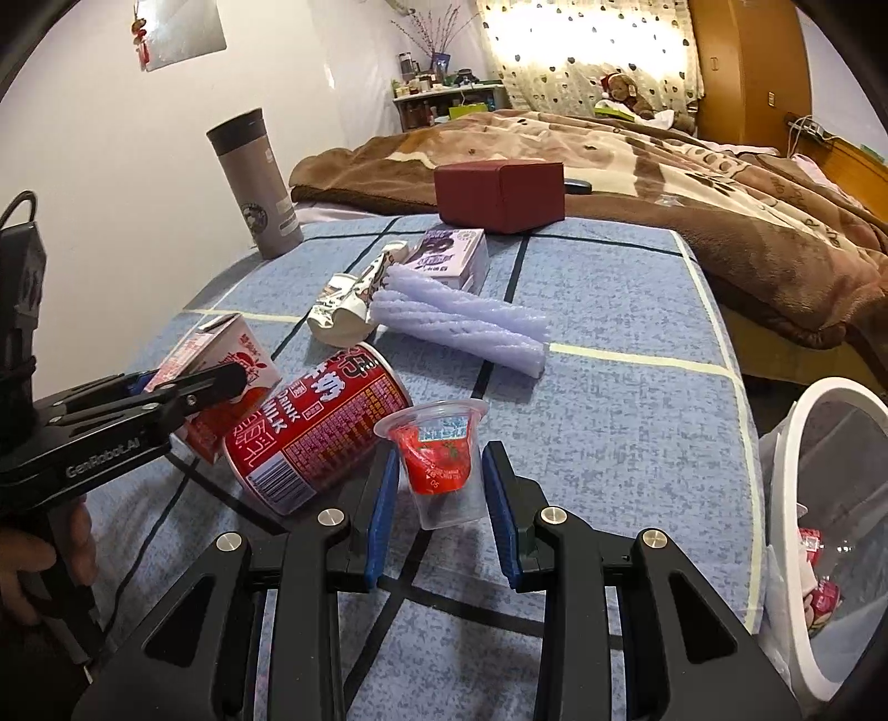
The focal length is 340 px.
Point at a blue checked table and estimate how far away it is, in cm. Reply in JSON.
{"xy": [611, 416], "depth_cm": 15.7}
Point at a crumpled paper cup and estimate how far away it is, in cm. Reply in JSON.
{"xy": [347, 308], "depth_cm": 20.3}
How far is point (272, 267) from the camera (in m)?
0.36
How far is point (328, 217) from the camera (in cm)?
55.6
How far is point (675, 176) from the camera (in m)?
0.54
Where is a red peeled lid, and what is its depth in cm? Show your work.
Pixel: (442, 461)
Opposite edges: (404, 462), (470, 452)
Apparent size = sqrt((470 - 404)**2 + (462 - 452)**2) = 67 px
Real size ~ 2.2 cm
Depth = focal length * real size / apparent size = 340 * 2.2 / 67 = 11.2 cm
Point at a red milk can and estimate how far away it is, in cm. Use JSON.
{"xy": [322, 433], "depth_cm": 13.3}
